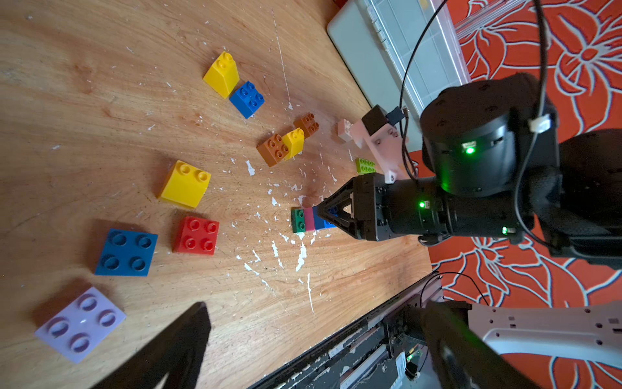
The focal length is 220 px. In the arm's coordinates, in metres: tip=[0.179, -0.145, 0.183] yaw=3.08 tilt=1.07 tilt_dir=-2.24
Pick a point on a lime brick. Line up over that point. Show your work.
Lime brick: at (365, 165)
Spot straight below the gripper: (184, 289)
Offset right in the picture ≈ 0.325 m
Offset up in the picture ≈ 0.223 m
Picture right, in the arm's axes = (cos(yaw), sin(yaw)) = (cos(3.08), sin(3.08)) = (-0.998, 0.062)
Picture up, in the arm's axes = (-sin(yaw), cos(yaw)) = (-0.062, -0.998)
Move = offset right × picture right + offset up × picture up = 0.325 × (-0.998, 0.062) + 0.223 × (-0.062, -0.998) = (-0.338, -0.202) m
Goal = tip + move = (0.179, -0.145) + (-0.338, -0.202) = (-0.159, -0.347) m
Length of the move = √((-0.338)² + (-0.202)²) = 0.394 m
Lined up before moving (within 0.02 m)? 0.394 ≥ 0.02, so no
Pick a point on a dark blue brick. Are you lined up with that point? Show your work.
Dark blue brick: at (125, 253)
Spot straight below the gripper: (184, 289)
Offset right in the picture ≈ -0.052 m
Offset up in the picture ≈ 0.029 m
Picture right, in the arm's axes = (cos(yaw), sin(yaw)) = (cos(3.08), sin(3.08)) = (-0.998, 0.062)
Picture up, in the arm's axes = (-sin(yaw), cos(yaw)) = (-0.062, -0.998)
Move = offset right × picture right + offset up × picture up = -0.052 × (-0.998, 0.062) + 0.029 × (-0.062, -0.998) = (0.050, -0.032) m
Goal = tip + move = (0.179, -0.145) + (0.050, -0.032) = (0.229, -0.177) m
Length of the move = √(0.050² + (-0.032)²) = 0.059 m
Lined up (within 0.02 m)? 0.059 ≥ 0.02, so no
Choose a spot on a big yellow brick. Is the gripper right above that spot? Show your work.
Big yellow brick: at (185, 185)
Spot straight below the gripper: (184, 289)
Offset right in the picture ≈ -0.022 m
Offset up in the picture ≈ 0.087 m
Picture right, in the arm's axes = (cos(yaw), sin(yaw)) = (cos(3.08), sin(3.08)) = (-0.998, 0.062)
Picture up, in the arm's axes = (-sin(yaw), cos(yaw)) = (-0.062, -0.998)
Move = offset right × picture right + offset up × picture up = -0.022 × (-0.998, 0.062) + 0.087 × (-0.062, -0.998) = (0.017, -0.088) m
Goal = tip + move = (0.179, -0.145) + (0.017, -0.088) = (0.196, -0.233) m
Length of the move = √(0.017² + (-0.088)²) = 0.090 m
Lined up (within 0.02 m)? 0.090 ≥ 0.02, so no
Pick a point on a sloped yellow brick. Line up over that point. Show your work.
Sloped yellow brick: at (222, 74)
Spot straight below the gripper: (184, 289)
Offset right in the picture ≈ -0.007 m, after correcting for the viewing angle (in raw pixels, the point is right of the landing spot)
Offset up in the picture ≈ 0.217 m
Picture right, in the arm's axes = (cos(yaw), sin(yaw)) = (cos(3.08), sin(3.08)) = (-0.998, 0.062)
Picture up, in the arm's axes = (-sin(yaw), cos(yaw)) = (-0.062, -0.998)
Move = offset right × picture right + offset up × picture up = -0.007 × (-0.998, 0.062) + 0.217 × (-0.062, -0.998) = (-0.006, -0.217) m
Goal = tip + move = (0.179, -0.145) + (-0.006, -0.217) = (0.173, -0.362) m
Length of the move = √((-0.006)² + (-0.217)²) = 0.217 m
Lined up before moving (within 0.02 m)? 0.217 ≥ 0.02, so no
